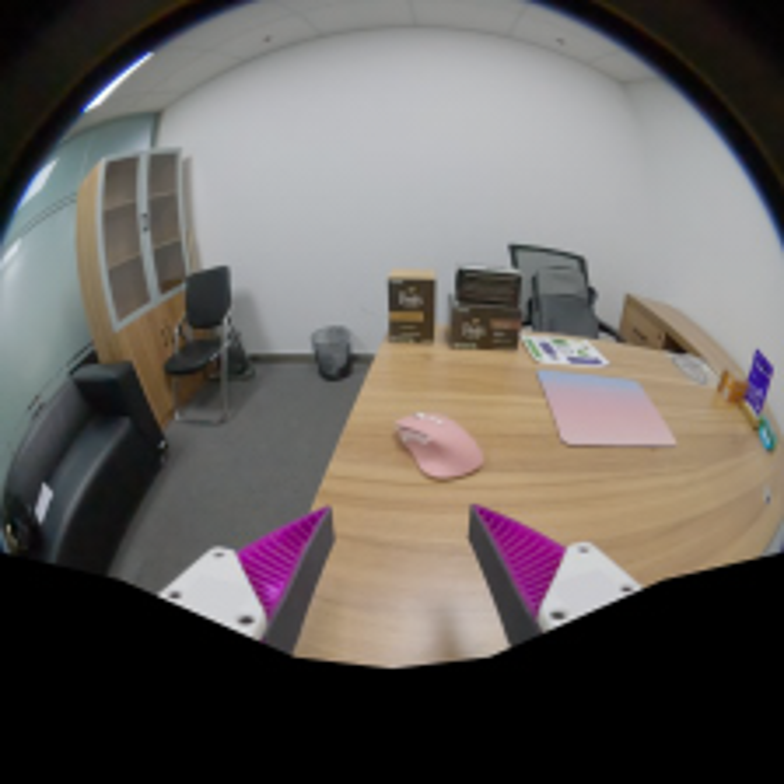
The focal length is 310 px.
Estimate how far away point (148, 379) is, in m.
1.389
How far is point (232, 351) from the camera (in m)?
1.884
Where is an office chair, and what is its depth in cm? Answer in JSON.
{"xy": [551, 281], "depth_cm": 117.6}
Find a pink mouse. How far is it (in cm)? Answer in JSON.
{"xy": [439, 446], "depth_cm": 37.9}
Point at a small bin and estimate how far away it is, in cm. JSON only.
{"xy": [334, 351], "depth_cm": 180.2}
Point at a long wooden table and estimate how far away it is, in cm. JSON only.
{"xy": [526, 474], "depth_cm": 34.6}
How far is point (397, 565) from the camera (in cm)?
25.8
